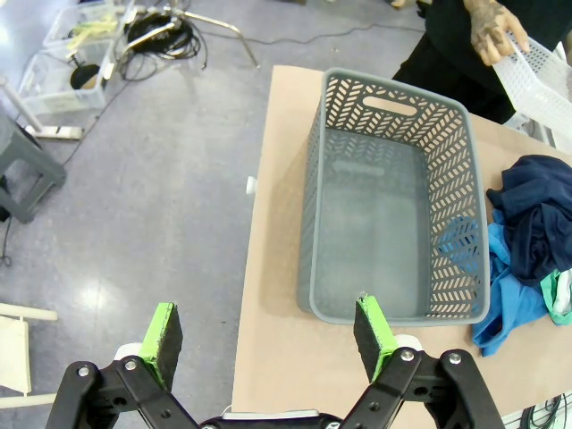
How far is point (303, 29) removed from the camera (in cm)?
171.6

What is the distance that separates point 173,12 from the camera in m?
1.378

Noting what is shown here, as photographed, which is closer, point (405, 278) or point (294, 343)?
point (294, 343)

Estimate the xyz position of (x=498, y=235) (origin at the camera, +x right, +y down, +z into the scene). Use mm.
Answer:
(345, 31, 448)

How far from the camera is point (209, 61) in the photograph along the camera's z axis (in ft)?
5.075

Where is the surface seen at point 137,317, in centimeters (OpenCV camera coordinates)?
(-58.4, 39.7, 113.7)

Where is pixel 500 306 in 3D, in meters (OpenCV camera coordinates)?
(0.333, 0.140, 0.413)

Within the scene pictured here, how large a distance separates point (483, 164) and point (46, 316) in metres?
1.498

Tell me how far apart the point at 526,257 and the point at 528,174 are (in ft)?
0.509

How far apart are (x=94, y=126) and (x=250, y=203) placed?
0.876 m

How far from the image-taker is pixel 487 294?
326mm

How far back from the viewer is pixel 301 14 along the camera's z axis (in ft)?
5.769

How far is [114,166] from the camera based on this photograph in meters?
1.307

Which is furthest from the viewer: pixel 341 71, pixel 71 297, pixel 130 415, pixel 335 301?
pixel 71 297

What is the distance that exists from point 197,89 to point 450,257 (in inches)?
56.70

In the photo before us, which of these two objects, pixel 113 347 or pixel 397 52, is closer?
pixel 113 347

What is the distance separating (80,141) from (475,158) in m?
1.582

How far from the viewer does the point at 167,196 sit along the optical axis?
4.286 feet

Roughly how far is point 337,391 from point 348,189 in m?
0.287

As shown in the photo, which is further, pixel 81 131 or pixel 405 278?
pixel 81 131

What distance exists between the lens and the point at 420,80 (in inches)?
30.21

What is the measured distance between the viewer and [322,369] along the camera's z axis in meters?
0.396

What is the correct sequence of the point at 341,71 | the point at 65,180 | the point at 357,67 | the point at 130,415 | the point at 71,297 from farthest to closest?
the point at 357,67
the point at 65,180
the point at 71,297
the point at 130,415
the point at 341,71
